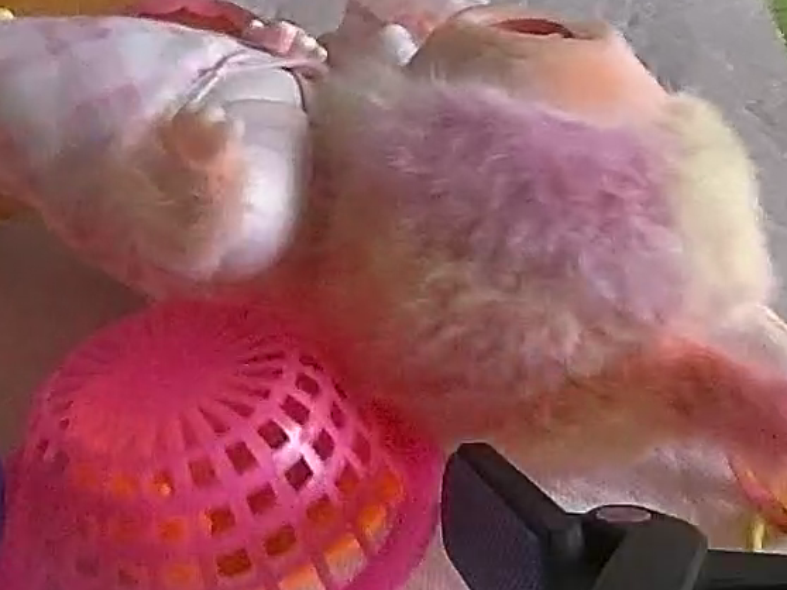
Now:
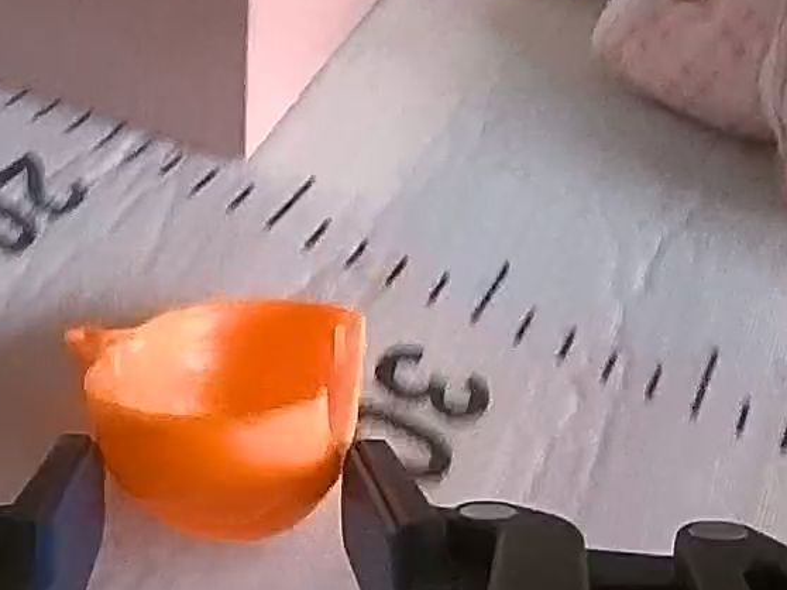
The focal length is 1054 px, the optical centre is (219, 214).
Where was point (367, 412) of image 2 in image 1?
out of view
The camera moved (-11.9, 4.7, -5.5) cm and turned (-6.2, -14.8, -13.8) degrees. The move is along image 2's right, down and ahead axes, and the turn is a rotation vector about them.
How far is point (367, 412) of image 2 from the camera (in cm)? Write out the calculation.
Match in image 1: out of view, so can't triangulate
Depth ≈ 19.3 cm
